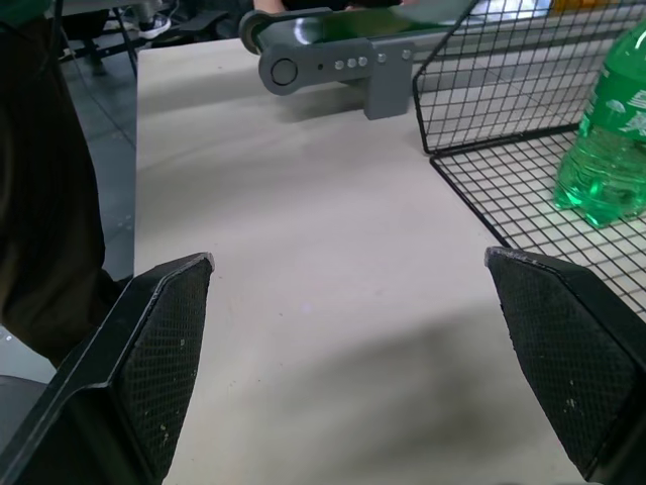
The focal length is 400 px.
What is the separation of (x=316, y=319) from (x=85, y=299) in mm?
833

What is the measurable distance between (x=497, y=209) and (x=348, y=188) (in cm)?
10.8

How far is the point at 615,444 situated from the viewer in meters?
0.06

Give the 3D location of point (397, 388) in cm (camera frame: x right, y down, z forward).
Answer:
(3.7, 6.7, 18.1)

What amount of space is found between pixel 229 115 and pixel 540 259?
352 millimetres

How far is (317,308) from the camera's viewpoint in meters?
0.22

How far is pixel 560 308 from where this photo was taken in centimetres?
7.3

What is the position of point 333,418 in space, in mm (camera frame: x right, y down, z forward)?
(7, 78, 173)

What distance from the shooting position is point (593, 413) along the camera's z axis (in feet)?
0.21

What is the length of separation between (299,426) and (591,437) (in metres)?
0.13

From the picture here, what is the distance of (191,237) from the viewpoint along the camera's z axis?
267 millimetres

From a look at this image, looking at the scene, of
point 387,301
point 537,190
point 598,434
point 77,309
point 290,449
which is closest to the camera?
point 598,434

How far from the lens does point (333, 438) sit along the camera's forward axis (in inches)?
6.58

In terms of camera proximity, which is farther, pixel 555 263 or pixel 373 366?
pixel 373 366

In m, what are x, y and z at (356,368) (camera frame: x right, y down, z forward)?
(0.019, 0.061, 0.191)

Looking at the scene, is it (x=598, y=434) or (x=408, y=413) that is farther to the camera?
(x=408, y=413)

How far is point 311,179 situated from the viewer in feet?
1.01

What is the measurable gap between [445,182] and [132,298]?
276 millimetres

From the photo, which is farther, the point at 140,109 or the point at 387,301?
the point at 140,109

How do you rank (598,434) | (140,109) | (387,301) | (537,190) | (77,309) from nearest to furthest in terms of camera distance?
1. (598,434)
2. (387,301)
3. (537,190)
4. (140,109)
5. (77,309)

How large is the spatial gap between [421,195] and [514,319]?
213 mm

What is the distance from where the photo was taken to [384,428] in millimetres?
169

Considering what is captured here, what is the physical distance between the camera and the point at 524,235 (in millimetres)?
265
